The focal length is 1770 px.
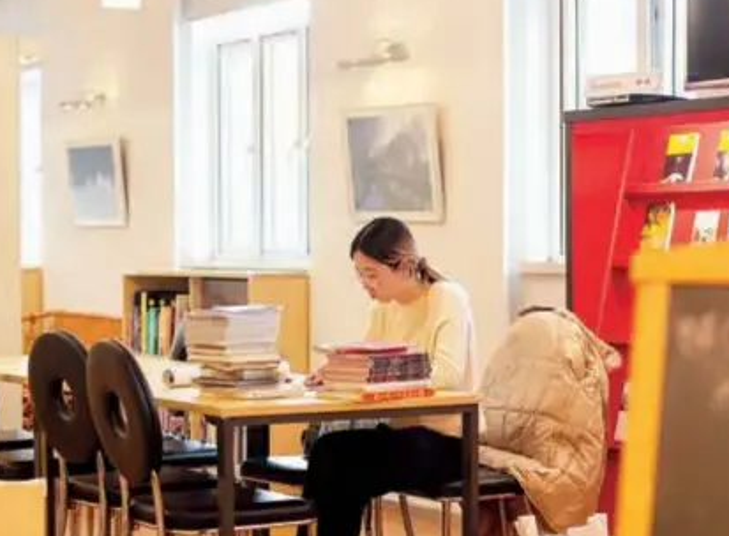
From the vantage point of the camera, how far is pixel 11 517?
3.22 metres

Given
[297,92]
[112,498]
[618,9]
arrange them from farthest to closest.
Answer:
[297,92] > [618,9] > [112,498]

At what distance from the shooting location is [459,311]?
214 inches

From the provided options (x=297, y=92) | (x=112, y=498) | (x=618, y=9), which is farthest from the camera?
(x=297, y=92)

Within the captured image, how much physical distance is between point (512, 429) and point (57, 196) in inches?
249

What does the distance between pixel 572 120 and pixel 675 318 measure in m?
4.45

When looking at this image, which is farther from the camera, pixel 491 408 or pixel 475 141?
pixel 475 141

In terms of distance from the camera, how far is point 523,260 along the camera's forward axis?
7671mm

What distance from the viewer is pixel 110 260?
1060 centimetres

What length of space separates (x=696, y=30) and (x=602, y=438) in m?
1.64

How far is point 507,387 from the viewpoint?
5.52 m

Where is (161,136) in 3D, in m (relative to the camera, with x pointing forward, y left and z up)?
(10.05, 1.16, 0.75)

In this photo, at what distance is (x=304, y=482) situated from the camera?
5.39 metres

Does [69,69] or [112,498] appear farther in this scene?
[69,69]

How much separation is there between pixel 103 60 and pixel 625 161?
15.6ft

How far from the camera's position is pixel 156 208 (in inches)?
399

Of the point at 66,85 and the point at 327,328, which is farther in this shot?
the point at 66,85

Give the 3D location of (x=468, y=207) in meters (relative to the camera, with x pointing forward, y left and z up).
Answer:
(7.80, -0.46, 0.27)

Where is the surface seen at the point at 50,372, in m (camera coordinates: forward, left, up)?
(5.30, 0.95, -0.32)

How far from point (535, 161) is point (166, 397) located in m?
3.17

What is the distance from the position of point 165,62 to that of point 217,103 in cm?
39

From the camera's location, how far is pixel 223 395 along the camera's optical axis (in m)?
4.99

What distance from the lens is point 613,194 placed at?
6.74 meters
